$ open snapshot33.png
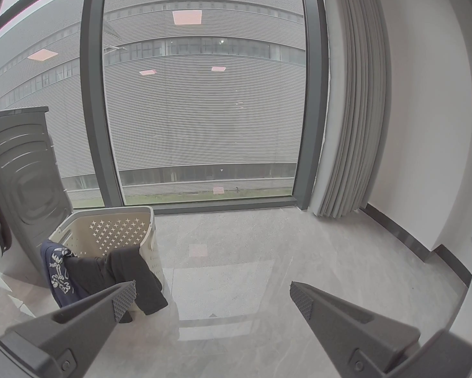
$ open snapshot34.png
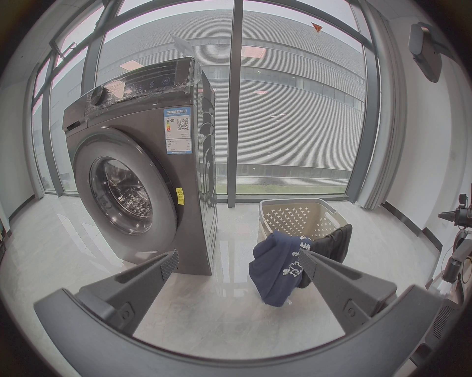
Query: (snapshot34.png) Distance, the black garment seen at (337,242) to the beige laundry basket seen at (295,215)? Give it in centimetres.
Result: About 27.2cm apart.
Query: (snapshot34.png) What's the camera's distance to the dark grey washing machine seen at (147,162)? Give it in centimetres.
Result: I'd estimate 26.0cm.
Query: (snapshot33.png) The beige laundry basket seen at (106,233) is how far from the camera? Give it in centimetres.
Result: 57.0cm.
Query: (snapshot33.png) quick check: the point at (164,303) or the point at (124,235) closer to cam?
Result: Should be the point at (164,303).
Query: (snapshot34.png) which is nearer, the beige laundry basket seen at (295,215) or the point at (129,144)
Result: The point at (129,144) is in front.
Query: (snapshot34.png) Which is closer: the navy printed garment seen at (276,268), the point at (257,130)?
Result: It's the navy printed garment seen at (276,268).
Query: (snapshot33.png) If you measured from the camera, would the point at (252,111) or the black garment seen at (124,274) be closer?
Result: The black garment seen at (124,274).
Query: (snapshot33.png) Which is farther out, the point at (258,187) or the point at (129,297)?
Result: The point at (258,187), I'd say.
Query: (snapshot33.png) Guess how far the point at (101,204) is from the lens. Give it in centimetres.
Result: About 107.5cm from the camera.
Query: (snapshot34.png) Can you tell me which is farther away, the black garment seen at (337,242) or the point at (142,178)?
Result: The black garment seen at (337,242) is deeper.
